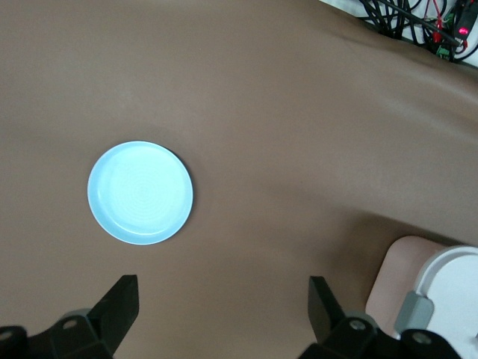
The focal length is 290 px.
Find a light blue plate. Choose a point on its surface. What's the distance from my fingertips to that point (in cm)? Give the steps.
Where the fingertips would meet: pixel (223, 292), depth ≈ 16.4 cm
Light blue plate: pixel (140, 186), depth ≈ 51.8 cm
Forward = object depth − fingertip depth = 51.8 − 16.4 = 35.4 cm
Right of the fingertips ≈ -17.1 cm
Down from the fingertips ≈ -5.5 cm
Straight-line distance = √(forward² + right² + down²) = √(35.4² + (-17.1)² + (-5.5)²) = 39.7 cm
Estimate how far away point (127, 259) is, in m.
0.541
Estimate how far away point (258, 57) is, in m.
0.502
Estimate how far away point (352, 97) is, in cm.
51.4
